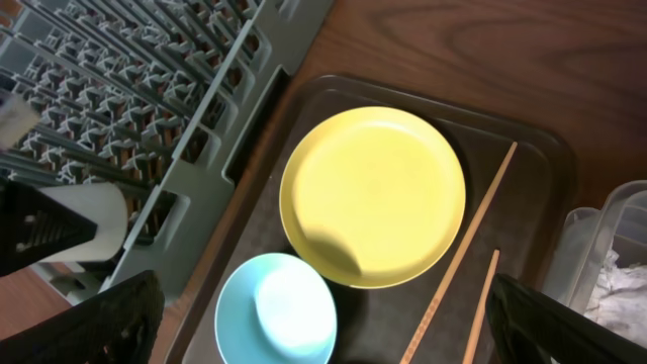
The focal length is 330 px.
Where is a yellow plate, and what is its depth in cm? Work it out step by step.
Pixel: (371, 198)
Endpoints: (280, 197), (464, 197)
Apparent size = 464 − 280 = 184 px
Physical size ≈ 18.5 cm
Depth = focal length × physical size / apparent size = 330 × 18.5 / 184 = 33.2 cm
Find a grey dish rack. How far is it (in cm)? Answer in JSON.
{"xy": [147, 79], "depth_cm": 46.5}
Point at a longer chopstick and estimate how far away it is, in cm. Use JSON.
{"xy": [472, 228], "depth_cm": 30.8}
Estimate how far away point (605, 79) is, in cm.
31.3
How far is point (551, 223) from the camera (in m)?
0.29
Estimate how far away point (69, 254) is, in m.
0.28
